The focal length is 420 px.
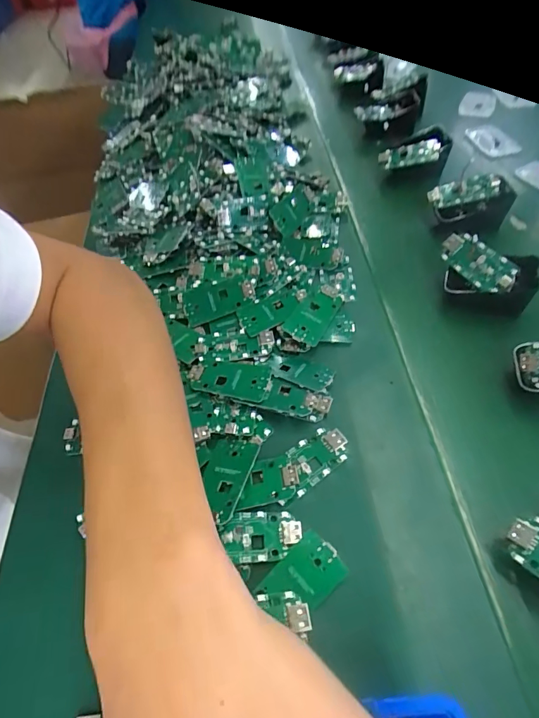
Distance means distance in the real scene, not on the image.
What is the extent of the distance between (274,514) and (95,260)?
0.202 meters

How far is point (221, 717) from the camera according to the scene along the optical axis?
0.121 m

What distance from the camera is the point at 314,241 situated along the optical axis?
0.404 m

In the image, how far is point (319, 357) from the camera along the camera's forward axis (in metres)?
0.334

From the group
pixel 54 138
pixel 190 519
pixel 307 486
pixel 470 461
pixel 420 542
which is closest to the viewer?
pixel 190 519

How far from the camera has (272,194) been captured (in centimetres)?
40.1

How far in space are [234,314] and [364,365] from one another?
0.119 m

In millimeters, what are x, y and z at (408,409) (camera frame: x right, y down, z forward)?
(102, 37, 304)

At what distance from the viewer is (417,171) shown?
1.472 feet

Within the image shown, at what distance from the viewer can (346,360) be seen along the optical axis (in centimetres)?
33.0

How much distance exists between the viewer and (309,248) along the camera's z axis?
15.67 inches

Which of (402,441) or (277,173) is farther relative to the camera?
(277,173)

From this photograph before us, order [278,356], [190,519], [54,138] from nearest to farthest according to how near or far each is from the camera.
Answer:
1. [190,519]
2. [278,356]
3. [54,138]

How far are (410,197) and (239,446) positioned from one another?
0.345 m

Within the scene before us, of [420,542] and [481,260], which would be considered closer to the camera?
[420,542]

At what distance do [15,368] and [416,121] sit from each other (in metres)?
0.665

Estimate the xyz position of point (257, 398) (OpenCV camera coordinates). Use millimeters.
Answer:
(-9, 29, 303)

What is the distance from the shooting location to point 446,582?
0.764ft

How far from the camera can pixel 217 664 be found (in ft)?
0.422

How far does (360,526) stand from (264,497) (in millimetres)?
63

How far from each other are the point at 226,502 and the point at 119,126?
595 millimetres

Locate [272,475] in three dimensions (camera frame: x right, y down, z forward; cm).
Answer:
(0.2, 7.9, 27.9)

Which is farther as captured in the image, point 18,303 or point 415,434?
point 415,434
